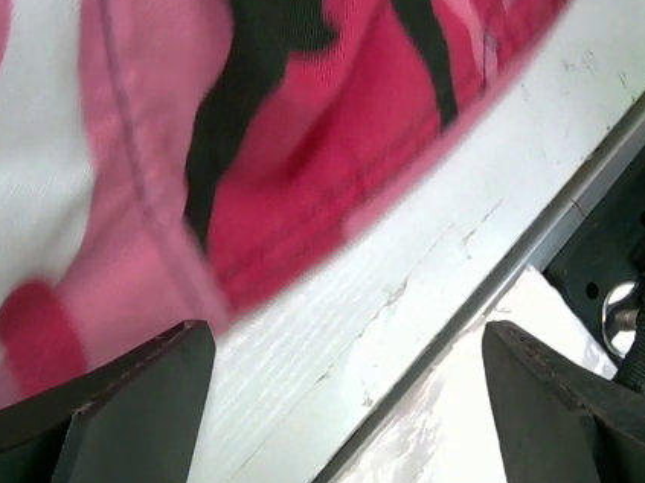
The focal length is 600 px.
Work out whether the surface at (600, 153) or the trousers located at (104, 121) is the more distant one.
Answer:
surface at (600, 153)
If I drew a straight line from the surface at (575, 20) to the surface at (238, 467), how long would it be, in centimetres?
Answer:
20.4
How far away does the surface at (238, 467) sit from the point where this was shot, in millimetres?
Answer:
166
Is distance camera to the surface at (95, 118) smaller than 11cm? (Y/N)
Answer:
N
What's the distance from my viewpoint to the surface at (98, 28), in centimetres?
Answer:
16.6
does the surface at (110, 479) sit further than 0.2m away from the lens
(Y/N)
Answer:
N
